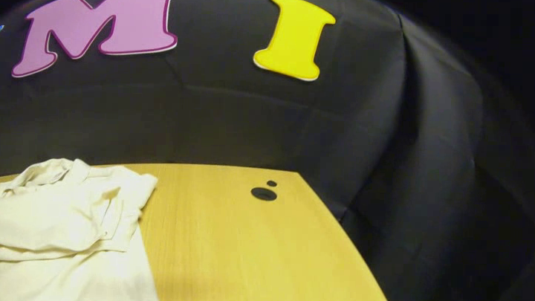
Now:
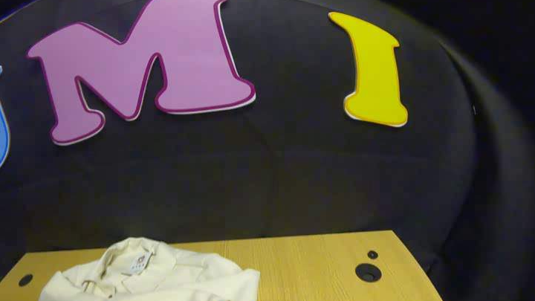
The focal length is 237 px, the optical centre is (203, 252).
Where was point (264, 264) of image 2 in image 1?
[165, 178]
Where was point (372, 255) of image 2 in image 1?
[271, 183]
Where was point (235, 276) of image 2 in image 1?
[132, 178]
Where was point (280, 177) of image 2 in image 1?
[187, 108]
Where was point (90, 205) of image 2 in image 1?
[25, 130]
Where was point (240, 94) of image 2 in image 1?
[164, 43]
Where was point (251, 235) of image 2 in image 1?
[158, 162]
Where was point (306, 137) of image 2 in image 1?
[215, 78]
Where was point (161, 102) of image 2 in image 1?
[103, 46]
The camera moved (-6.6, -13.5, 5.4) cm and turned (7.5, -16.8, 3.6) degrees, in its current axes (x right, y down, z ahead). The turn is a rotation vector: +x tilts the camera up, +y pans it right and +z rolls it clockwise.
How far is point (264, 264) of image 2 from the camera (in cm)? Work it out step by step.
Match in image 1: (165, 178)
Lens distortion: too large to triangulate
Estimated depth ≈ 46.2 cm
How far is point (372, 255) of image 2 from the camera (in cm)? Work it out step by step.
Match in image 1: (271, 183)
Lens distortion: too large to triangulate
Estimated depth ≈ 42.2 cm
